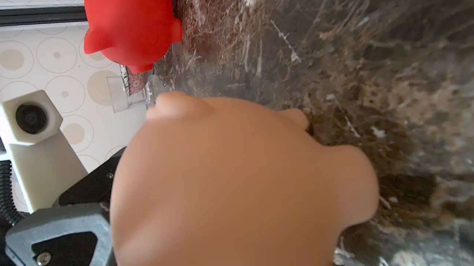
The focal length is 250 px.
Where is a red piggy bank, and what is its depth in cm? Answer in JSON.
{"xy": [135, 27], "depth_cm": 27.0}
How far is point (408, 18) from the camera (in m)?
0.086
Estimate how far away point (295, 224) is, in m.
0.088
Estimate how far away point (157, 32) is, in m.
0.283
